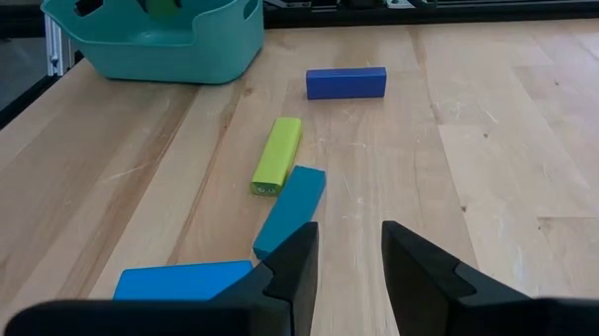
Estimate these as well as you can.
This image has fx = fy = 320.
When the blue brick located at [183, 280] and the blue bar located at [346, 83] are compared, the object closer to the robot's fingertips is the blue brick.
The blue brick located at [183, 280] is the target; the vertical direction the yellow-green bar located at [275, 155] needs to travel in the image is down.
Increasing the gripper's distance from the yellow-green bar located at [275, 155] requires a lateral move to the right.
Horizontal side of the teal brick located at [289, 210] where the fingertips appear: right
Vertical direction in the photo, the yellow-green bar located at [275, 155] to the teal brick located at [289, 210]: down.
